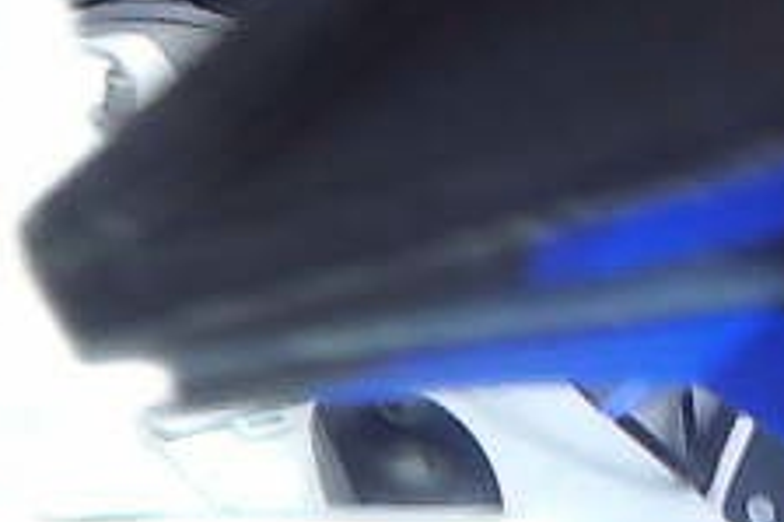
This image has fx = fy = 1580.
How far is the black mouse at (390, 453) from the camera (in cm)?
57.4
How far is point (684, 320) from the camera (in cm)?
11.4
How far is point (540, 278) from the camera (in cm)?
9.7
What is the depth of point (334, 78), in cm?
9.4
